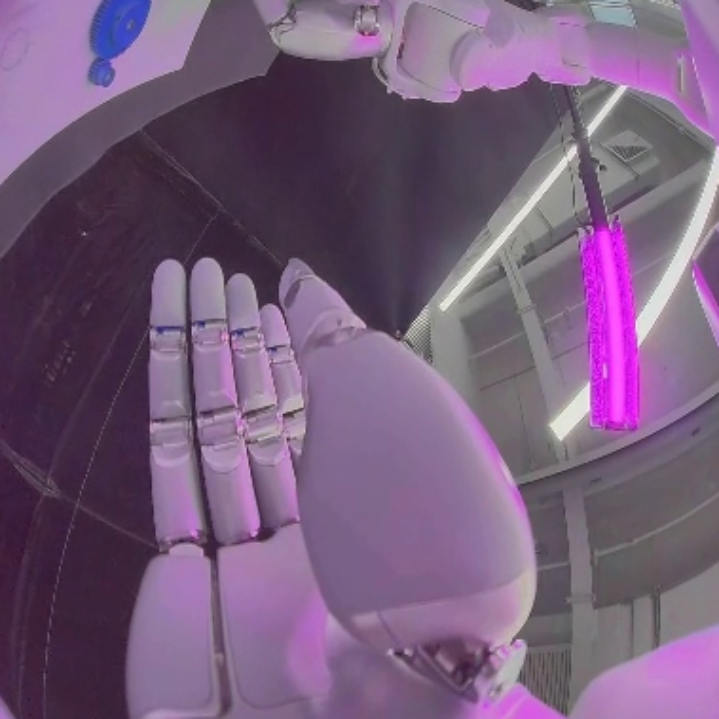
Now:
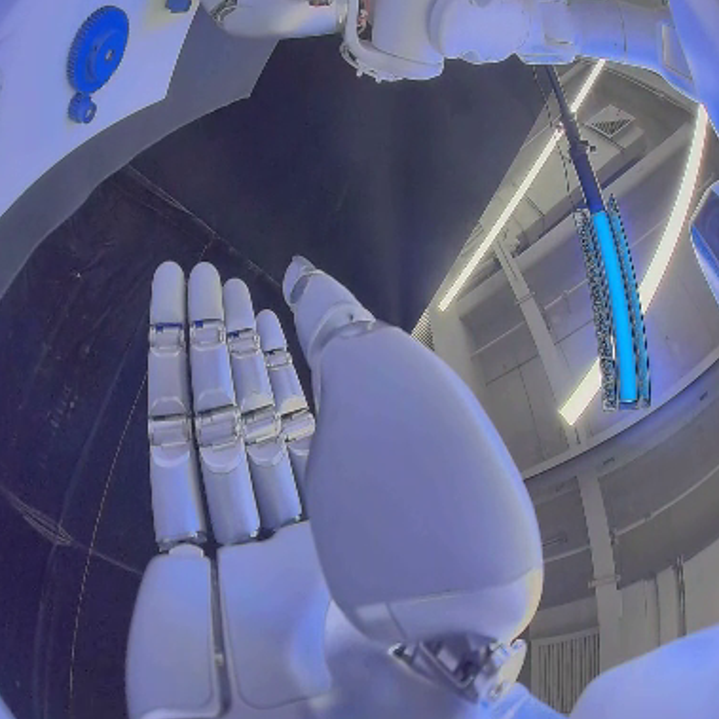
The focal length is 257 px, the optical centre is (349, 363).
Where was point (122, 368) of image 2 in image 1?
[121, 329]
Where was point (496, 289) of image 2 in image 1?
[498, 296]
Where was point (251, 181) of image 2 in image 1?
[261, 158]
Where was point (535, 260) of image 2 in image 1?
[540, 273]
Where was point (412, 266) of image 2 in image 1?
[415, 262]
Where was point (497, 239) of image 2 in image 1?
[504, 247]
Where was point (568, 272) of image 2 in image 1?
[571, 289]
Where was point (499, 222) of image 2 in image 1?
[507, 230]
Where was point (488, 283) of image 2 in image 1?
[491, 289]
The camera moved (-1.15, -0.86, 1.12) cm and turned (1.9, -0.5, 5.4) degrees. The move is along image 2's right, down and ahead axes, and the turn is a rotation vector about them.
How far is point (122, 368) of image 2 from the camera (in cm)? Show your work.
Match in image 1: (121, 329)
Lens distortion: too large to triangulate
Estimated depth ≈ 53.8 cm
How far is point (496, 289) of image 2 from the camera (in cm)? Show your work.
Match in image 1: (498, 296)
Lens distortion: too large to triangulate
Estimated depth ≈ 265.1 cm
